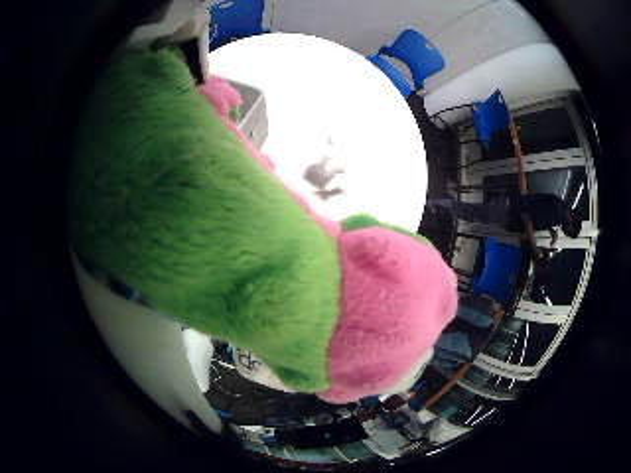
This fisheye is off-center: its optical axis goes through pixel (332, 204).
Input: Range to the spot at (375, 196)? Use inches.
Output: 18.4
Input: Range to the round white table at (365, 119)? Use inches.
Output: 18.1
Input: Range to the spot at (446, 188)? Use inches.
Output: 69.9
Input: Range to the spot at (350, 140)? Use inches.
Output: 17.1
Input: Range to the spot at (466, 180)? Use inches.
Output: 75.4
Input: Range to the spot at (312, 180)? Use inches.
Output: 13.4
